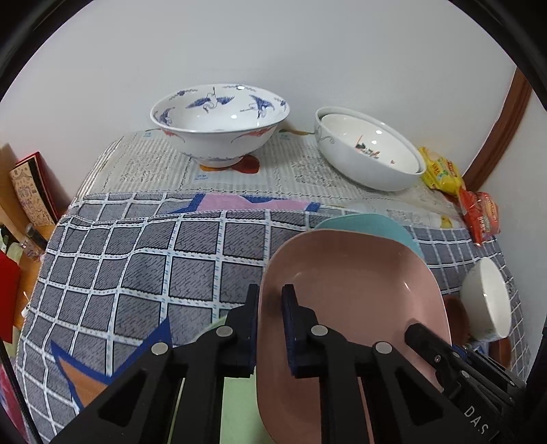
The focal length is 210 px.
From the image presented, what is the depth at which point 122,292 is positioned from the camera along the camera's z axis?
0.442 ft

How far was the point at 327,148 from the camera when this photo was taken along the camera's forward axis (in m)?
0.261

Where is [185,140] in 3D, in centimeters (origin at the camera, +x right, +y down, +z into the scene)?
(-8.8, -10.2, 19.1)

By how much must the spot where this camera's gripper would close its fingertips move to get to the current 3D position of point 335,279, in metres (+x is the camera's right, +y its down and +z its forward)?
(0.049, -0.004, 0.019)

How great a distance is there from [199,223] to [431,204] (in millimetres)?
397

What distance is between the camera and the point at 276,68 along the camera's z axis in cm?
26.6

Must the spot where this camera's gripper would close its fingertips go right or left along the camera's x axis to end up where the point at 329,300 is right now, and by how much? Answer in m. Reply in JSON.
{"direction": "right", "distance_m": 0.042}

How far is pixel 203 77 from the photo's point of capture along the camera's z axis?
262mm

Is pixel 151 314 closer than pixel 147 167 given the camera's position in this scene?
Yes

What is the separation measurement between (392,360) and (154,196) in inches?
10.22

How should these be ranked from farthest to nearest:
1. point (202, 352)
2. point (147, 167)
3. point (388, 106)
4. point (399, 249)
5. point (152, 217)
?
point (388, 106) → point (147, 167) → point (152, 217) → point (399, 249) → point (202, 352)

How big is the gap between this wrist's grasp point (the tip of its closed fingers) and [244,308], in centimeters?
3.7

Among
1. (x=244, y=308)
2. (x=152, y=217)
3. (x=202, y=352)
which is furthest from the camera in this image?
(x=152, y=217)

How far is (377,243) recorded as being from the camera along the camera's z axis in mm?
151

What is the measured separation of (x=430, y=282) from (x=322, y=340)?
4.79 inches

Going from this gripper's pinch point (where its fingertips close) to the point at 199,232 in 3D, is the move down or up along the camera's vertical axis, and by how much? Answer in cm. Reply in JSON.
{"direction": "up", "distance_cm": 4.0}

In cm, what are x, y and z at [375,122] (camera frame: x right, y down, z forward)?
(20.6, -22.6, 32.7)

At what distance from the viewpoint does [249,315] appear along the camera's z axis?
0.090 meters

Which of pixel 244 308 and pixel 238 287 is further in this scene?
pixel 238 287

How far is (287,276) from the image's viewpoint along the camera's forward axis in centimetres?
14.1

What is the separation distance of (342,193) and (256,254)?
16.1 cm

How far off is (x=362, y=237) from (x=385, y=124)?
32.0 centimetres

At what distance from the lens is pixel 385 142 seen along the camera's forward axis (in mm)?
328

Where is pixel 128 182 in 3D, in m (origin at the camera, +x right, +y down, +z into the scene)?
(-0.190, -0.074, 0.228)

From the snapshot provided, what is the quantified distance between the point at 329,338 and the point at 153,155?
0.325 metres

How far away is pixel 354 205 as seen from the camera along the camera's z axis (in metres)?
0.257

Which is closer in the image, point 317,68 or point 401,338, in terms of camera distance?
point 401,338
